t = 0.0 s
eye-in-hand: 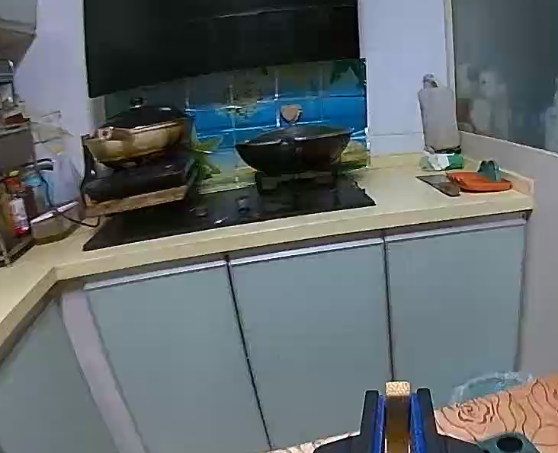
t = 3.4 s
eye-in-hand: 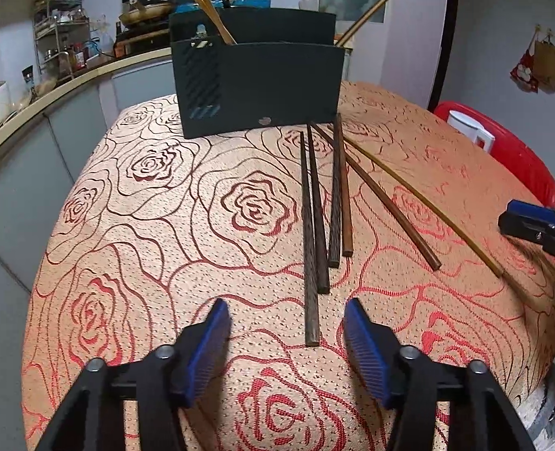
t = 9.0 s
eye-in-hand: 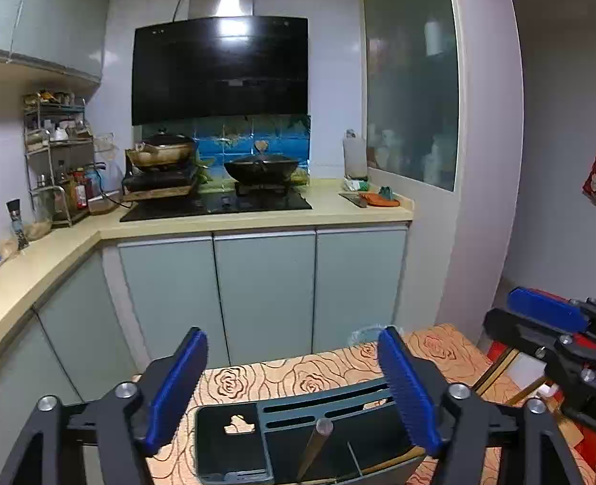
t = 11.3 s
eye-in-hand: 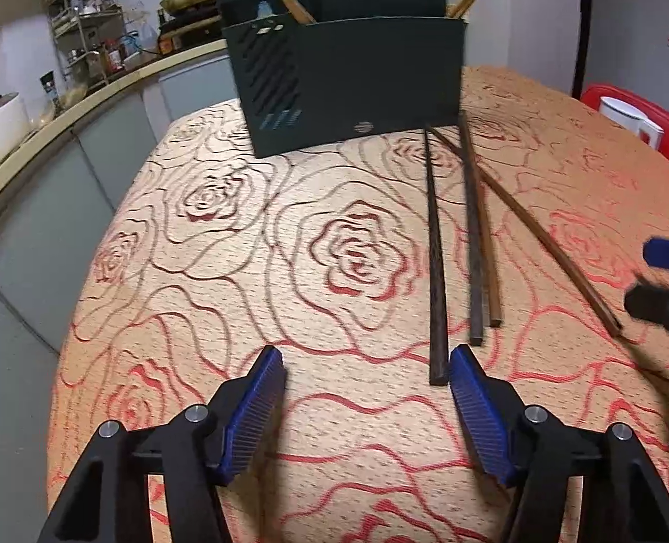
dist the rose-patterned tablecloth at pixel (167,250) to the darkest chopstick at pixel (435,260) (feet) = 0.6
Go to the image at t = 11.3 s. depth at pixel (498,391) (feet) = 0.3
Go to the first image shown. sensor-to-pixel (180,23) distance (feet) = 4.4
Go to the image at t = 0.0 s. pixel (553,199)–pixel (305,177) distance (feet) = 2.3
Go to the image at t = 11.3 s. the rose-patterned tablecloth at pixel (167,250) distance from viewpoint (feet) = 0.7
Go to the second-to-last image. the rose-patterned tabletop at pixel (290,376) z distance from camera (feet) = 1.5
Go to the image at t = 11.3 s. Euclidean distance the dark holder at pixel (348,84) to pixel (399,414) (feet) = 0.8
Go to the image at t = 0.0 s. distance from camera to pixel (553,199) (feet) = 3.2
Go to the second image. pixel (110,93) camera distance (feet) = 2.8
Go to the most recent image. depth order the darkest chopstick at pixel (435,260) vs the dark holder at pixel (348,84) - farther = dark holder
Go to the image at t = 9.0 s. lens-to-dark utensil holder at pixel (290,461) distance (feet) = 0.7
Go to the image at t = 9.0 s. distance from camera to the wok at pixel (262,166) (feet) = 3.5
